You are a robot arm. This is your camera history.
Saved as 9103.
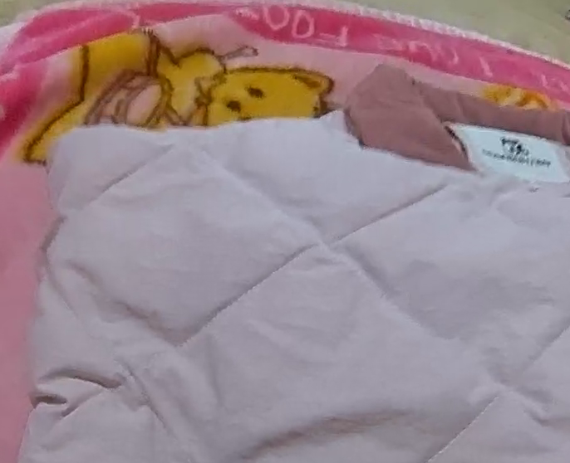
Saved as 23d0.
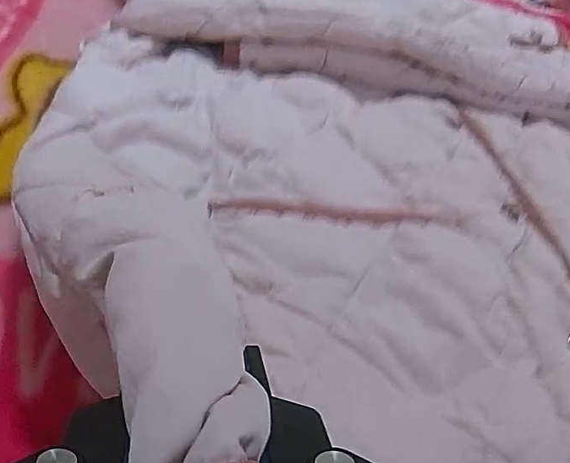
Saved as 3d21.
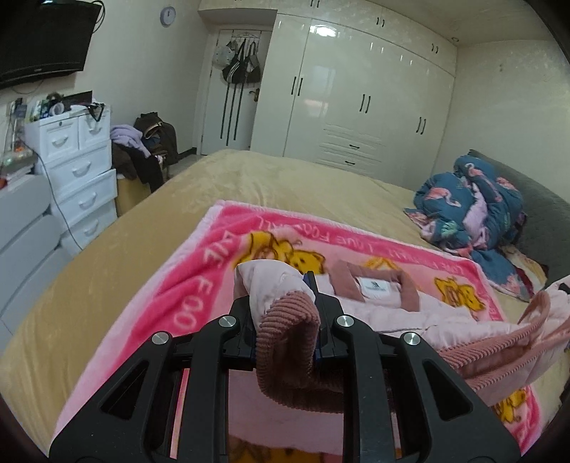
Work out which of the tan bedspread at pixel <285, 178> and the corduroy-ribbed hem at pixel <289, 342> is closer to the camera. the corduroy-ribbed hem
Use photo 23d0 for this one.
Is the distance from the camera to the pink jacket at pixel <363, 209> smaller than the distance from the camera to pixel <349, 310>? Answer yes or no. no
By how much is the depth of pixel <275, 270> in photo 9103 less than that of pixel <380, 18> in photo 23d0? 8.7 inches
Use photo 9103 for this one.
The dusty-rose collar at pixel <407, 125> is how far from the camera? 11.2 inches
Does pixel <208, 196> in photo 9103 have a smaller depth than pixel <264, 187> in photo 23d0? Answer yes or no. yes
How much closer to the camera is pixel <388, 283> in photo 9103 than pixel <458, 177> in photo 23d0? 6.6 inches
